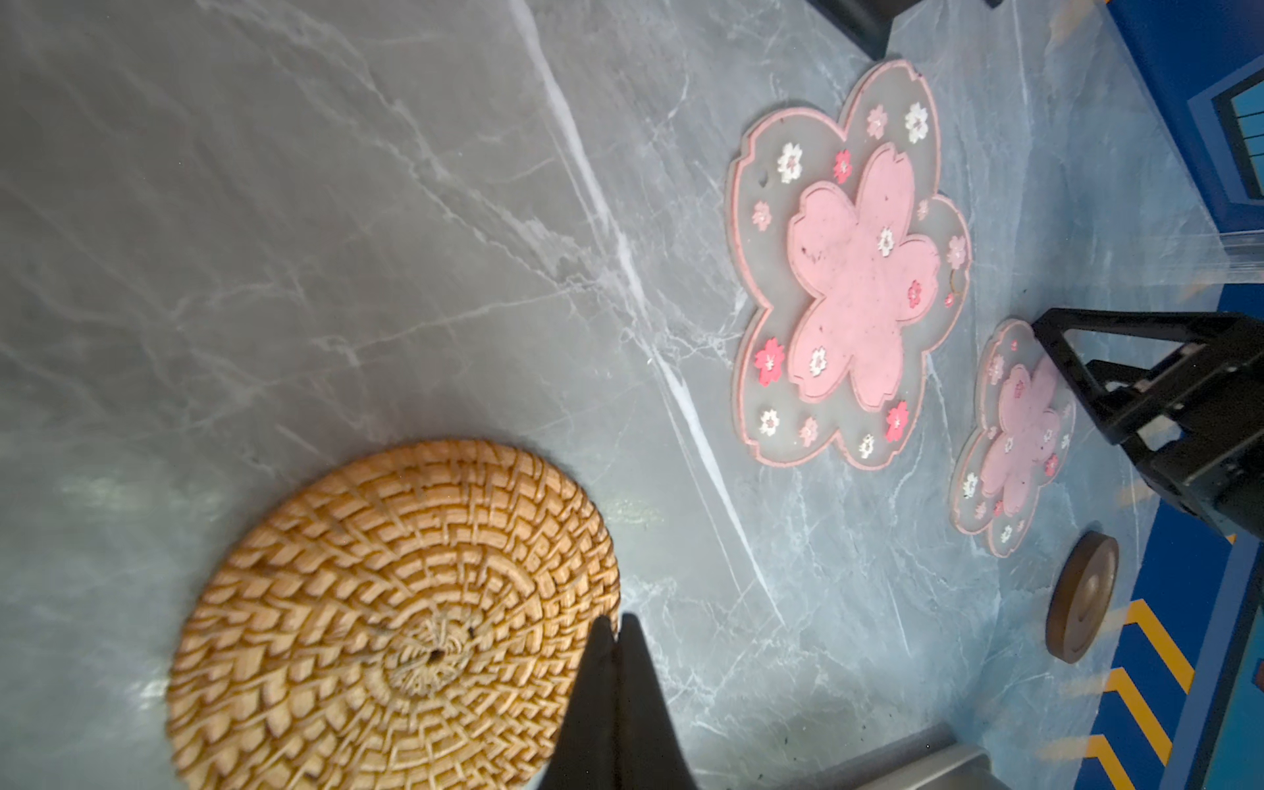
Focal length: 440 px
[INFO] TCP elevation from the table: 4 cm
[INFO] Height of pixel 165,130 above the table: 0 cm
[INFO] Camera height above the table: 12 cm
